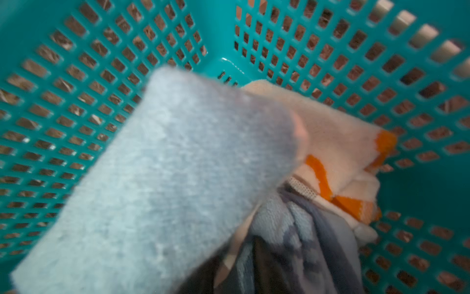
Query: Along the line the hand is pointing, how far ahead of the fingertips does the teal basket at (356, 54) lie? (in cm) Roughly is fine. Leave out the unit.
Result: 4
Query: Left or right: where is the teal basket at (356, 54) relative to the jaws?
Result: right
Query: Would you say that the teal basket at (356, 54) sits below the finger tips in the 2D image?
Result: no
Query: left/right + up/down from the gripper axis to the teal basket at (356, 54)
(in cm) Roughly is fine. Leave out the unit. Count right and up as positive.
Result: (6, 9)
